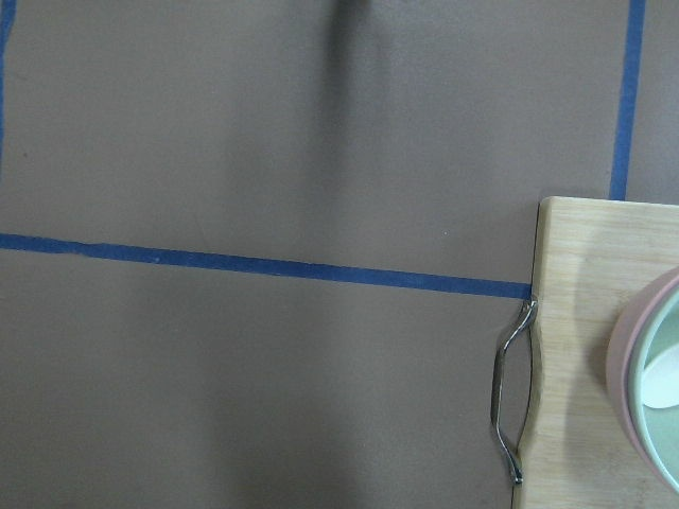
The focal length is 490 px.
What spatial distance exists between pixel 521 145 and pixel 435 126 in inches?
2.19

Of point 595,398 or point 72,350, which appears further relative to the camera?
point 72,350

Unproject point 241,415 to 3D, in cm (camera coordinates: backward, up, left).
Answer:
(-31.8, -10.5, 6.4)

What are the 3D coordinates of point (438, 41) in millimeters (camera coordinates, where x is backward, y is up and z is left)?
(-311, 134, -62)

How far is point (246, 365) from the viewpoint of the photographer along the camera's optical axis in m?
0.317

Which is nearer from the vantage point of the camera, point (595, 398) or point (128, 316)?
point (595, 398)

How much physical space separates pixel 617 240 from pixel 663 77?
0.111 m

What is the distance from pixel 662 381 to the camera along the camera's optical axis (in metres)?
0.268

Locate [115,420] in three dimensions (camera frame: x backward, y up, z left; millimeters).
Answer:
(-320, -109, 147)

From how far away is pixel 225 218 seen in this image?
31.6 centimetres

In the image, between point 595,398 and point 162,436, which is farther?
point 162,436

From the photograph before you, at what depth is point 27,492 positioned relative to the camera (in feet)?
1.057

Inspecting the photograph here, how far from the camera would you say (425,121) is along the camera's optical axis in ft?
1.024

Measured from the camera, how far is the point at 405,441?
1.037ft

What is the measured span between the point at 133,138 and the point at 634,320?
1.016 feet

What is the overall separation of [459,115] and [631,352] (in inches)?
6.62

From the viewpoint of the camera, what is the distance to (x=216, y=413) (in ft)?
1.044

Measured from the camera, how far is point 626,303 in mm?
295

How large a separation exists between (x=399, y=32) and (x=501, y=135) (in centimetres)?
9.2

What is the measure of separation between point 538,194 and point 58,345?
1.064 ft

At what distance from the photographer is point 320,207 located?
31.4cm
